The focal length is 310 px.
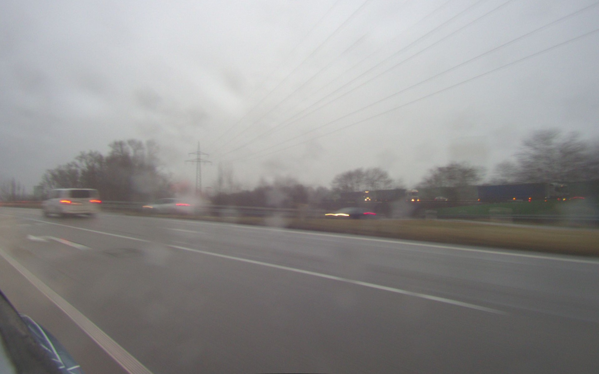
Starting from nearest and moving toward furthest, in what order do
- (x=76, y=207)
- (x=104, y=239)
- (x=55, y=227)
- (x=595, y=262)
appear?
(x=595, y=262) < (x=104, y=239) < (x=55, y=227) < (x=76, y=207)

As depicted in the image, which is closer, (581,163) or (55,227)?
(55,227)

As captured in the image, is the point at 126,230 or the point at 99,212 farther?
the point at 99,212

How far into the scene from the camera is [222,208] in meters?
36.5

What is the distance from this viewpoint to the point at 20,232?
1319 cm

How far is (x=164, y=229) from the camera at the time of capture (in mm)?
13101

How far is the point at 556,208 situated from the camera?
28.4 m

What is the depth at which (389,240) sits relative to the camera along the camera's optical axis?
381 inches

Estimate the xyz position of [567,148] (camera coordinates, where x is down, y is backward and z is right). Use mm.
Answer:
(-3276, -28102, 24567)

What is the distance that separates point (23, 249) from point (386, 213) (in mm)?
69965

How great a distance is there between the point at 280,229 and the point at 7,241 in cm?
937

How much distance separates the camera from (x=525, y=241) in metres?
7.96

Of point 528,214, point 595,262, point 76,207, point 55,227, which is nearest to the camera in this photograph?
point 595,262

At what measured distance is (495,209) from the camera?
109ft

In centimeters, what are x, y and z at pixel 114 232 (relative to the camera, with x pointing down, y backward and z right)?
(185, -1276, -738)

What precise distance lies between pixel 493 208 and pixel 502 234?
28650 millimetres

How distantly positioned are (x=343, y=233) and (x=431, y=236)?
9.41ft

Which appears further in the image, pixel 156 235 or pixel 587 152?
pixel 587 152

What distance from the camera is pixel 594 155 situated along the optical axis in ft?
77.9

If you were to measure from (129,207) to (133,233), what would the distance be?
32.1 m

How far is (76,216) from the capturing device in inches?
716

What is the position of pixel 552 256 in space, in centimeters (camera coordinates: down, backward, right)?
(156, -701, 581)

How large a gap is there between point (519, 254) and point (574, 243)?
5.52 feet
